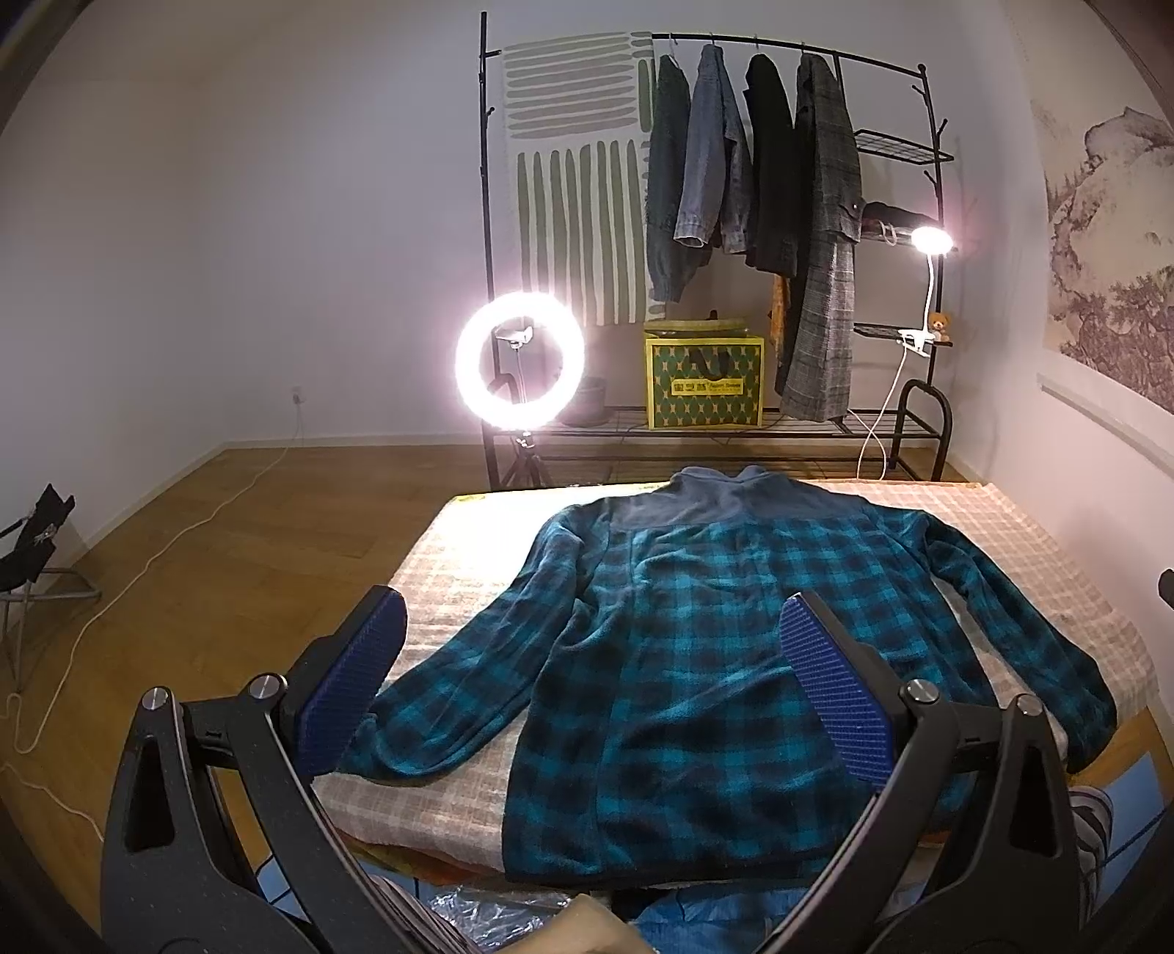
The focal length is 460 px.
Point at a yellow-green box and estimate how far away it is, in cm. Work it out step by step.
Pixel: (703, 382)
Opposite edges: (704, 337), (704, 428)
Size in pixels = 428 - 337 = 91 px
Physical size: about 25.8 cm
Distance from the camera = focal length * physical size / size in pixels = 460 * 25.8 / 91 = 130.4 cm
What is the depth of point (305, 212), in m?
1.543
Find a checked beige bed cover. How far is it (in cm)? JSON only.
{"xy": [470, 558], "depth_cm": 70.9}
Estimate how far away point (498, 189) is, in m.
1.140
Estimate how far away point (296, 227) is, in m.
1.574
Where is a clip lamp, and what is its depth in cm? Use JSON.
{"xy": [930, 243], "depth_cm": 82.8}
